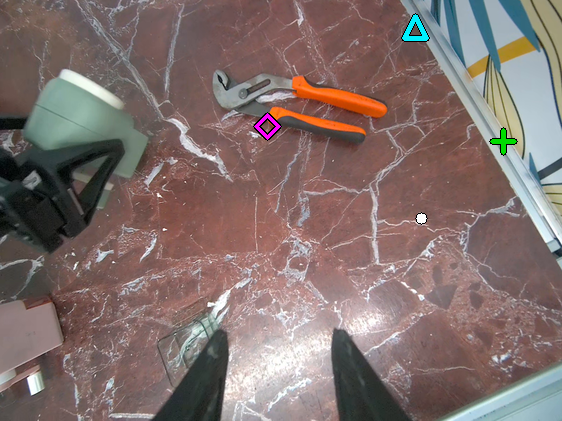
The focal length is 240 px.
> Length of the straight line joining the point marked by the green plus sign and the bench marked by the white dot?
6.5 inches.
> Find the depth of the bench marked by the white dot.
10.4 inches.
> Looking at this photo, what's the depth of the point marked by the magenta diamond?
11.3 inches.
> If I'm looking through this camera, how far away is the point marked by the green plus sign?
12.0 inches.
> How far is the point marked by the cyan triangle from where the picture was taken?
11.0 inches.
